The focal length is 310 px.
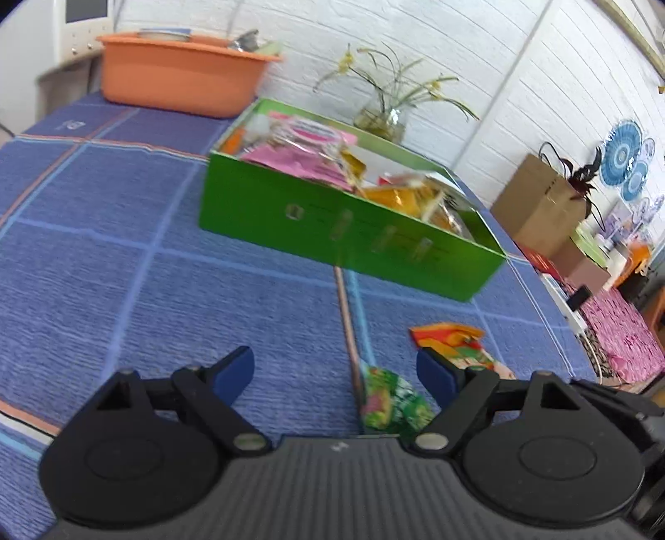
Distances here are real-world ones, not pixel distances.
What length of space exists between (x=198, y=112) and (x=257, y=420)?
452 mm

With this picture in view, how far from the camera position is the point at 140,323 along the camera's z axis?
15.7 centimetres

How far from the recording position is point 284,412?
16.1 cm

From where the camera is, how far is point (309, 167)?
0.208m

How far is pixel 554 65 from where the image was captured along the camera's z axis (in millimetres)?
568

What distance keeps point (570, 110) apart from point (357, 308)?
0.983 metres

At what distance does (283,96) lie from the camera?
616 mm

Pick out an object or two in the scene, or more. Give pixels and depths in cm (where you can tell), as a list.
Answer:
- green box [341, 233]: 24.6 cm
- cardboard box [536, 204]: 74.5 cm
- orange-red snack bag [453, 341]: 24.9 cm
- orange basin [179, 75]: 33.3 cm
- green pea snack bag [391, 403]
- plant [380, 119]: 57.2 cm

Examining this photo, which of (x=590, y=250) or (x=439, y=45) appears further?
(x=590, y=250)

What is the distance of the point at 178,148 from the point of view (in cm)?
31.1

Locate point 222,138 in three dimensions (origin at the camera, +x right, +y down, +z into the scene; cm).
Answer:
(-9.4, -10.8, 21.4)

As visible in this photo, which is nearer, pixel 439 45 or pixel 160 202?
pixel 160 202

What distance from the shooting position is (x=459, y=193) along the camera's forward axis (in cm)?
31.1

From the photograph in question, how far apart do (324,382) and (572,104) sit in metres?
1.057

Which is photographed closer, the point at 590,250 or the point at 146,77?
the point at 146,77

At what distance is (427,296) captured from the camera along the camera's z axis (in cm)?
29.8

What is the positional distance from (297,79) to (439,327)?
24.46 inches

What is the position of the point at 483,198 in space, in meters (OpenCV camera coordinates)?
(0.444, -0.246, 0.887)
